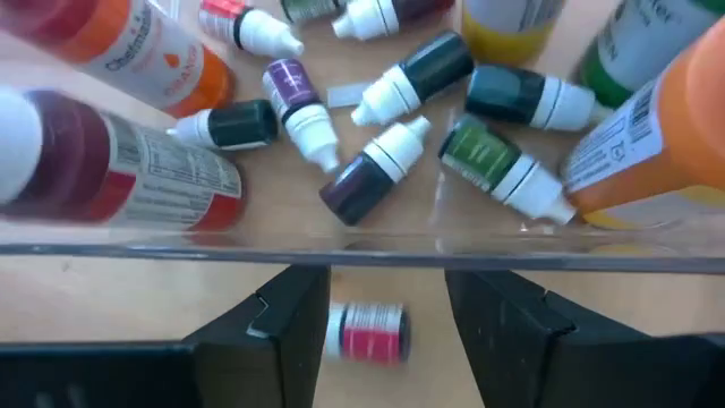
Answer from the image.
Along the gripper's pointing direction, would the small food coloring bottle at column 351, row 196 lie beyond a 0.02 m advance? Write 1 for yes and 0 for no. 1
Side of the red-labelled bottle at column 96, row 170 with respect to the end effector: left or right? Left, I think.
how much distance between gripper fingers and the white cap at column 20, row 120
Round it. 4 in.
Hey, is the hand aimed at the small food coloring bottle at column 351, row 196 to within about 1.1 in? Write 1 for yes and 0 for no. 1
